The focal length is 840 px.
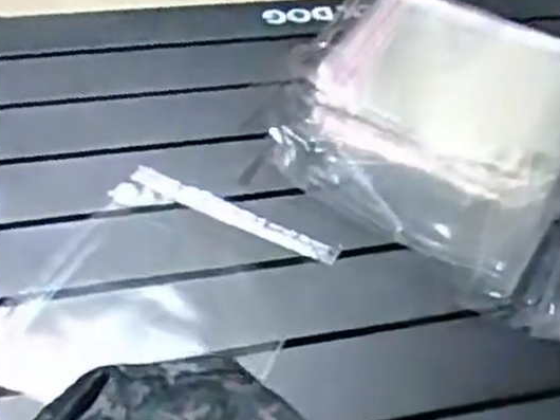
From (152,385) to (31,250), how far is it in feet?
0.415

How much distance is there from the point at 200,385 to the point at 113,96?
0.842 ft

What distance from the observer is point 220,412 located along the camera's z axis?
41.8 cm

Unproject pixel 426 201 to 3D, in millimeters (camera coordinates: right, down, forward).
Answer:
(99, -6, 566)

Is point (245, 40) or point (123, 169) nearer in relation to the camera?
point (123, 169)

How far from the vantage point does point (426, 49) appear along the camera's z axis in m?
0.649

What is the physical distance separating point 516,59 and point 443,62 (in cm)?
6.7

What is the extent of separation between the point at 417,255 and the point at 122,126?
22.2cm

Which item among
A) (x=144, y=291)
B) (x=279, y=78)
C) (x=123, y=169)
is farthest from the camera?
(x=279, y=78)

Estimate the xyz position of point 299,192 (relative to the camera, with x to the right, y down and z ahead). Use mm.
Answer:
(13, -12, 556)

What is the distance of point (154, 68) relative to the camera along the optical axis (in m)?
0.646

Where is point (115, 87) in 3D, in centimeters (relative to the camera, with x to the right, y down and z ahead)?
(-12.2, -9.1, 61.7)

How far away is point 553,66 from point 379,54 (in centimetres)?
15.0

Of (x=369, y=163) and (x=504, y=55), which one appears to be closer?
(x=369, y=163)

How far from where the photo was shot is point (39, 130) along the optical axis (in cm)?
57.6

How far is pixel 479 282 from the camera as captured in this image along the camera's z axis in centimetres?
50.5

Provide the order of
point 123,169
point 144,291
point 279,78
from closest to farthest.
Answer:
point 144,291 < point 123,169 < point 279,78

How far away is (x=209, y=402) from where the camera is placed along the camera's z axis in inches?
16.71

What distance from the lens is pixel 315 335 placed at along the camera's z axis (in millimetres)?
481

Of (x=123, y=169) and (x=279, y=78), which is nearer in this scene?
(x=123, y=169)

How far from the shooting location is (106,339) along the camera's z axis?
1.549ft

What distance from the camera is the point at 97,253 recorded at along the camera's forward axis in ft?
1.658

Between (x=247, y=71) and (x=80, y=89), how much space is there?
0.127m
